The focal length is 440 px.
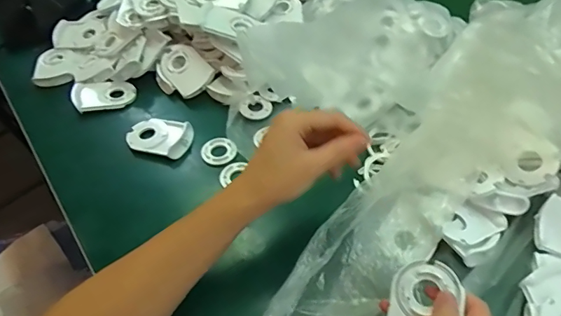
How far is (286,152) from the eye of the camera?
0.388 meters

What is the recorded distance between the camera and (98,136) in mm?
604

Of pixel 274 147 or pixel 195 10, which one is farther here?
pixel 195 10

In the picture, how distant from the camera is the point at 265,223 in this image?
1.693 feet

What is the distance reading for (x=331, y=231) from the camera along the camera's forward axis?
17.06 inches

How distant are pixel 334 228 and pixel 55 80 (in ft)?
1.629

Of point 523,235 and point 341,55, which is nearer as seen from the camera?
point 523,235

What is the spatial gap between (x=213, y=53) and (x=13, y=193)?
4.608 feet

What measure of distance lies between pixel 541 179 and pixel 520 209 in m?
0.042

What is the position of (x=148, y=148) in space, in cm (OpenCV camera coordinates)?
(-17.0, -1.2, 56.9)

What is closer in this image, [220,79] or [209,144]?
[209,144]

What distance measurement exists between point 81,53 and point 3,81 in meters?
0.122

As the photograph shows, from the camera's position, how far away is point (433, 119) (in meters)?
0.460

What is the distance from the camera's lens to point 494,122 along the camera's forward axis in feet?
1.518

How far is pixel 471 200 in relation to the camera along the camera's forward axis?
45.7 centimetres

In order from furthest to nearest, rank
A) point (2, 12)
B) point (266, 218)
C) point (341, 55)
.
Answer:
point (2, 12) → point (341, 55) → point (266, 218)

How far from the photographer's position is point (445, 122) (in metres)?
0.454

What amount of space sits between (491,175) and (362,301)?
19.1cm

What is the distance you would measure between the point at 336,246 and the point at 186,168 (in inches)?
9.07

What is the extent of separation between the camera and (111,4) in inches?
29.92

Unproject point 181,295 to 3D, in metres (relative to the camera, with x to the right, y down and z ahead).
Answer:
(-0.089, 0.123, 0.395)

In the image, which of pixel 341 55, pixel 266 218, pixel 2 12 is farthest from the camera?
pixel 2 12

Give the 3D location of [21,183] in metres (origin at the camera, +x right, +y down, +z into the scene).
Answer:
(-0.987, 0.099, 1.684)
